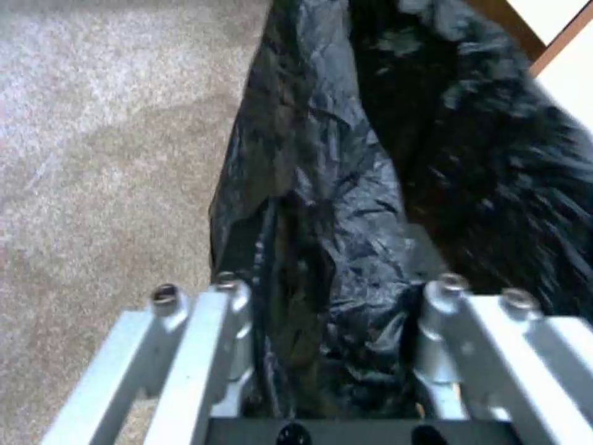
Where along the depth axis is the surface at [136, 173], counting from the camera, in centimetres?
36 centimetres, roughly.
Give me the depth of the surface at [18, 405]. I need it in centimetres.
The depth is 23 centimetres.
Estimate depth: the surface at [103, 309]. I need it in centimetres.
Somewhere near 29 centimetres.
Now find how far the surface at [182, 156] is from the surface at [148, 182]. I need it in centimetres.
It's about 6 centimetres.
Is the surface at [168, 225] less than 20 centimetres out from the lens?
No
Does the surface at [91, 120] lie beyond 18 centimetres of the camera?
Yes
